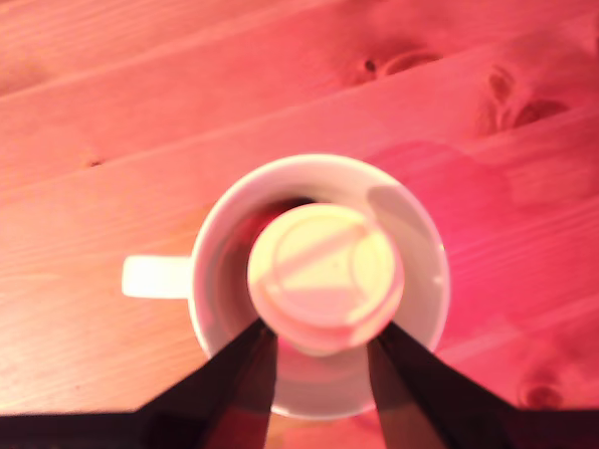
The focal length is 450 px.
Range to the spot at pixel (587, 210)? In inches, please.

9.2

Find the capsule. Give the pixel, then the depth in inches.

(324, 277), 3.9 inches

